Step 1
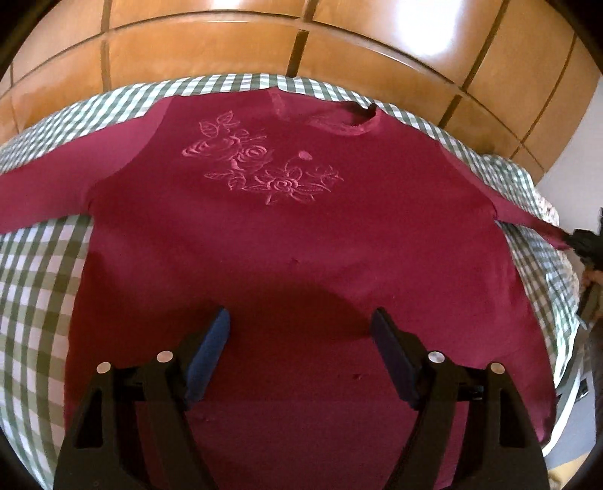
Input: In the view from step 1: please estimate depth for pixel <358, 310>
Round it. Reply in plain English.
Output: Looks like 0.13 meters.
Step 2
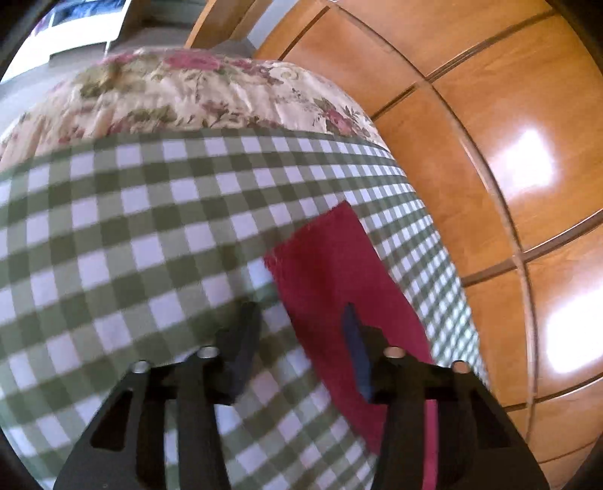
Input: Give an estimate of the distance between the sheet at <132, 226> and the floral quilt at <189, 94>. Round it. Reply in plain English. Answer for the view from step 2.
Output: Approximately 0.13 meters.
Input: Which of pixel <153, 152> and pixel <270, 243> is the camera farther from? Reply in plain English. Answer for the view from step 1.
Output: Pixel <153, 152>, by depth.
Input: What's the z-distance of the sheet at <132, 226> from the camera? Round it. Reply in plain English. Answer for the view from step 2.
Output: Roughly 0.09 meters from the viewpoint.
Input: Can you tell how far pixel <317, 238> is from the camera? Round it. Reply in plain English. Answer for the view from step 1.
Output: 0.15 meters or so.
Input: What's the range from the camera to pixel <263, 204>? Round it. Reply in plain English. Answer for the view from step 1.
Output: I'd estimate 0.16 meters.
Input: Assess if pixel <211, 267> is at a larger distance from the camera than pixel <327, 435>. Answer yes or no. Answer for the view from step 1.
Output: yes
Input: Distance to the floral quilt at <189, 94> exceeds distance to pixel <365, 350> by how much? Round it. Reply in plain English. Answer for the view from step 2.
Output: The floral quilt at <189, 94> is farther by 0.07 meters.
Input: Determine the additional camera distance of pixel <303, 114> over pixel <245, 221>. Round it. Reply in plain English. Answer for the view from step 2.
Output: Estimated 0.09 meters.
